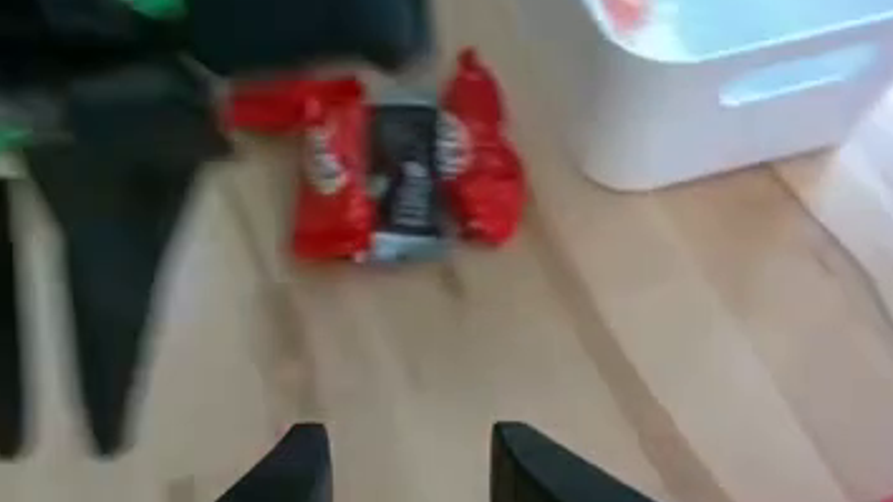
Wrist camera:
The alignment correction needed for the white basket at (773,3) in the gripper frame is 7 inches to the right and 2 inches up.
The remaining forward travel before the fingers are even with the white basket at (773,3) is 12 inches.
